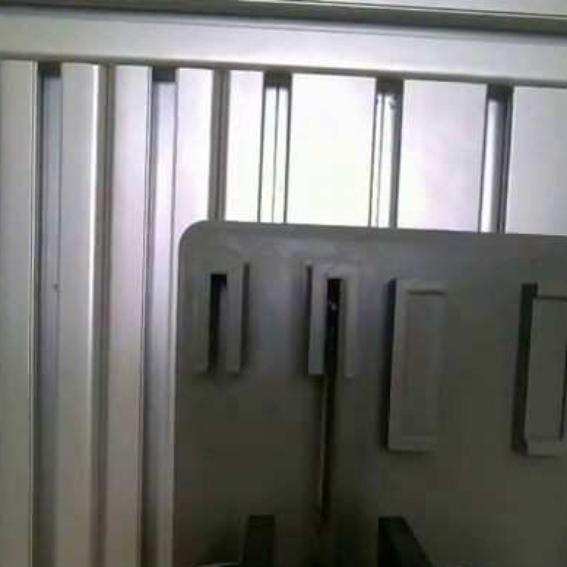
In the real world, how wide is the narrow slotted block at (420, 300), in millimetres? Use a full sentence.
The narrow slotted block at (420, 300) has a width of 17 millimetres.

